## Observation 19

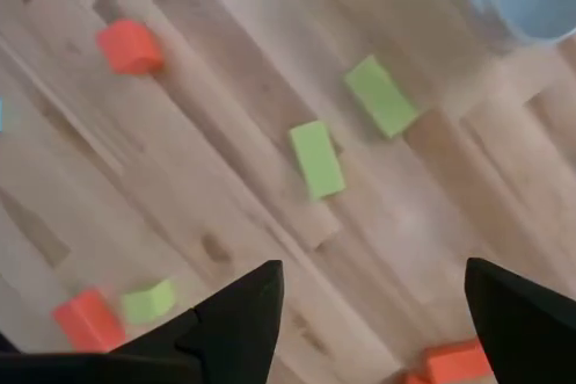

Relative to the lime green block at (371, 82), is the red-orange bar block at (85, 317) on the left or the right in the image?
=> left
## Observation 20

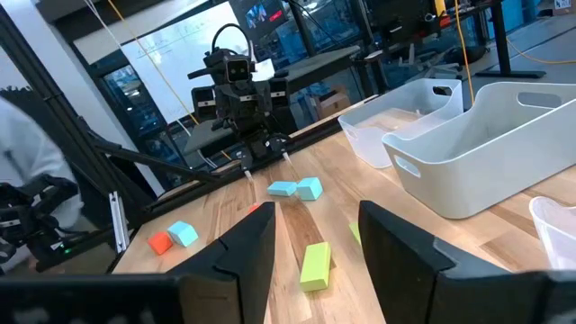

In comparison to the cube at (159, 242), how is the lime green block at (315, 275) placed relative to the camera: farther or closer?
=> closer
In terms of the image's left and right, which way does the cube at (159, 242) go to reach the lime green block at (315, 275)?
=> right
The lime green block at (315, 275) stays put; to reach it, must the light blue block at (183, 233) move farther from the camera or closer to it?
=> closer
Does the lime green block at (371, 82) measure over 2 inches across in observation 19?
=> no
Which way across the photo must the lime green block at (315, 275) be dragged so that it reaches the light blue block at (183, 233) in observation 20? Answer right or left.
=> left
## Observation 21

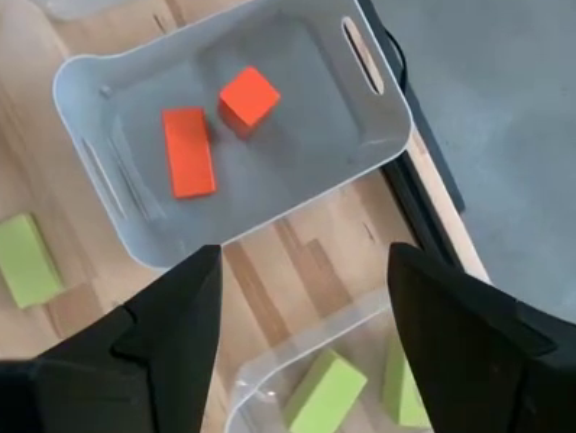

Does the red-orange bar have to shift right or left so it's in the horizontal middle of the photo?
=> right
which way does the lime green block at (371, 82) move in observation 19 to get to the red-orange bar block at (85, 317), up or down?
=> down
